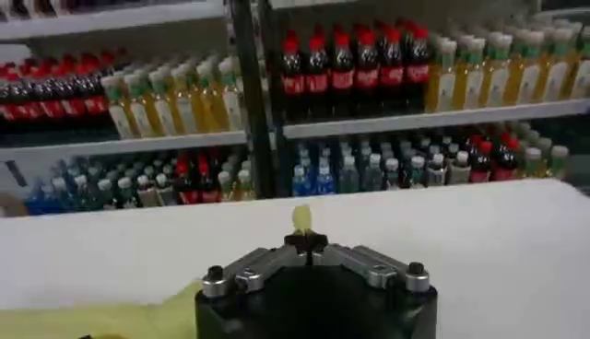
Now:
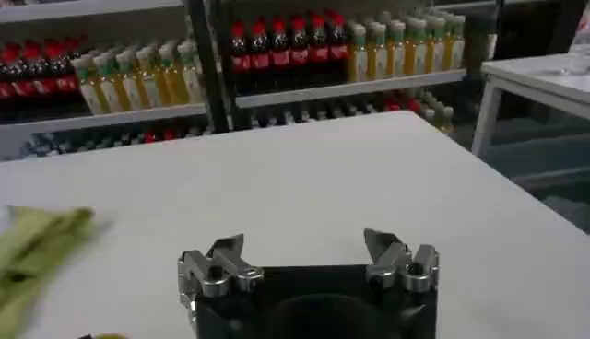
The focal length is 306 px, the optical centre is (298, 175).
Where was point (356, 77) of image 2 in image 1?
[437, 106]
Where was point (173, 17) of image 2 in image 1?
[216, 30]
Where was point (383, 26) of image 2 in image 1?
[481, 40]
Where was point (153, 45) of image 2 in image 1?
[191, 62]
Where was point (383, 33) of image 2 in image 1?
[479, 50]
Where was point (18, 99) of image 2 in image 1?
[47, 120]
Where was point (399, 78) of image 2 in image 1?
[496, 109]
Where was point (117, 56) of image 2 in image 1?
[150, 74]
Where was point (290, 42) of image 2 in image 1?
[356, 61]
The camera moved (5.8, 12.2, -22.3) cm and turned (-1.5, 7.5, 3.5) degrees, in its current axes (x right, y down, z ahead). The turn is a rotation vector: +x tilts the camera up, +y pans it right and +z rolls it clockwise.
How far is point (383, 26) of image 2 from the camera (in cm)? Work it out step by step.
Same point in image 1: (481, 40)
Lens distortion: small
Without the rotation = (481, 40) rotated by (1.5, -7.5, -3.5) degrees = (424, 30)
Shift in x = 424 - 383 = 41 px
Pixels from centre = 424 - 298 = 126 px
Depth = (focal length * move right - pixels from centre * move ahead) / shift = (306 * 5.8 - 126 * (-22.3)) / 41 = (1774.8 - (-2809.8)) / 41 = 4584.6 / 41 = 111.8 cm
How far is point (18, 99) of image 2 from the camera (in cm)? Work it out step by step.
Same point in image 1: (47, 120)
Lens distortion: small
Without the rotation = (47, 120) rotated by (1.5, -7.5, -3.5) degrees = (-34, 123)
Shift in x = -34 - 18 = -52 px
Pixels from centre = -34 - 298 = -332 px
Depth = (focal length * move right - pixels from centre * move ahead) / shift = (306 * 5.8 - (-332) * (-22.3)) / (-52) = (1774.8 - 7403.6) / (-52) = -5628.8 / (-52) = 108.2 cm
